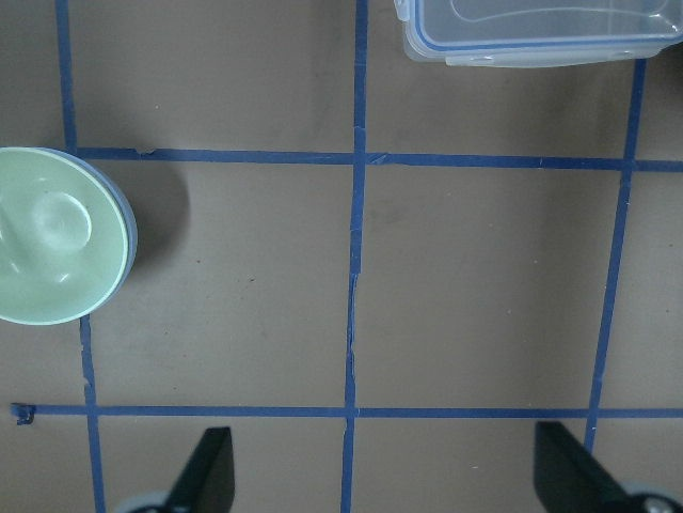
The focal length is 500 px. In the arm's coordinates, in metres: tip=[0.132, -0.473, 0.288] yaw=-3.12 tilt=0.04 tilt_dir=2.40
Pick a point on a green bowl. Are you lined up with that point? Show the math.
Green bowl: pixel (54, 242)
Where the gripper would land: (348, 275)
Offset right in the picture ~ -0.254 m
Offset up in the picture ~ 0.038 m
Picture right, in the arm's axes = (cos(yaw), sin(yaw)) = (cos(-3.12), sin(-3.12)) = (-1.000, -0.022)
Picture up, in the arm's axes = (-sin(yaw), cos(yaw)) = (0.022, -1.000)
Move = offset right * picture right + offset up * picture up = -0.254 * (-1.000, -0.022) + 0.038 * (0.022, -1.000) = (0.255, -0.032) m
Goal = tip + move = (0.132, -0.473) + (0.255, -0.032) = (0.387, -0.505) m
Distance to move = sqrt(0.255**2 + (-0.032)**2) = 0.257 m
Lined up (within 0.02 m)? 0.257 >= 0.02, so no
